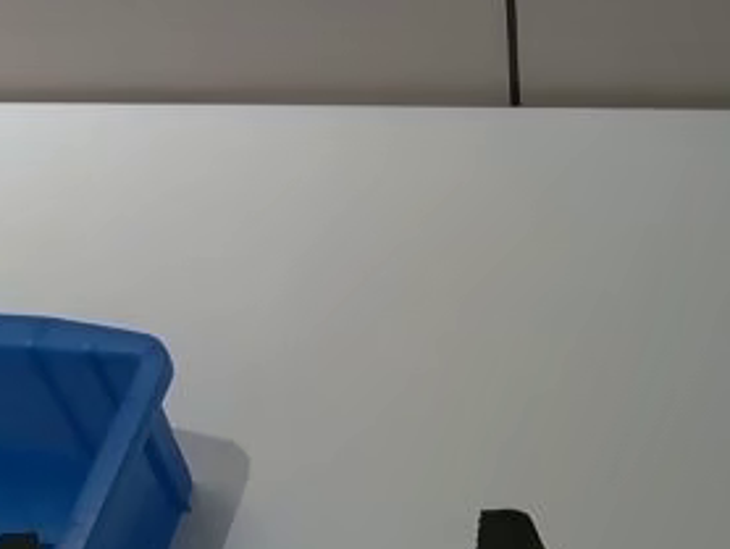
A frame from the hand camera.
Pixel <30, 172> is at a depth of 53.0 cm.
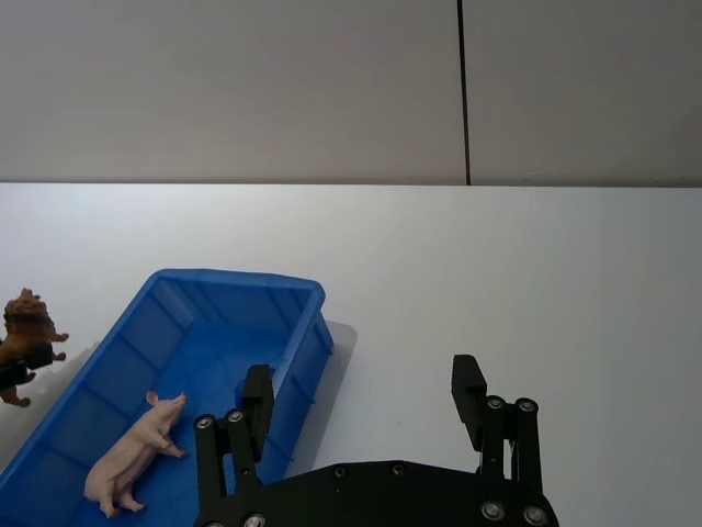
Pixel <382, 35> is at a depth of 41.6 cm.
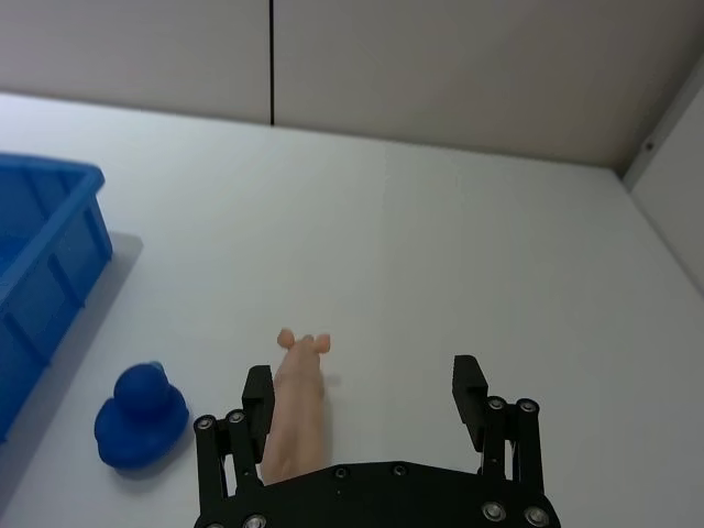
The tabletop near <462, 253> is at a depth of 39.6 cm.
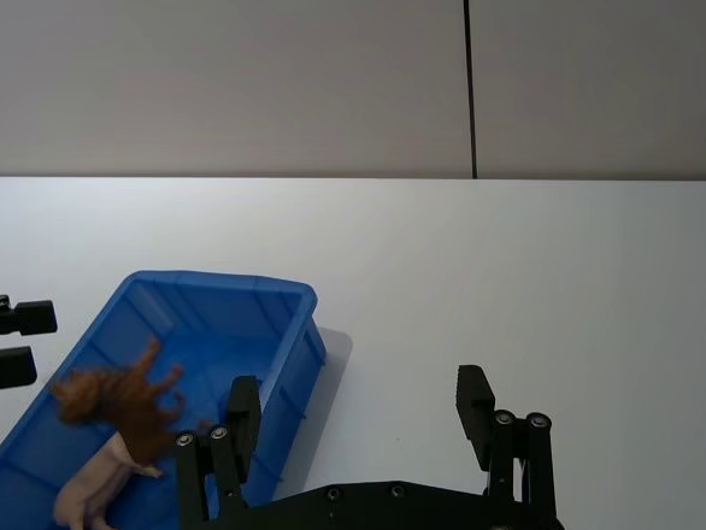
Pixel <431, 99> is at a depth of 46.2 cm.
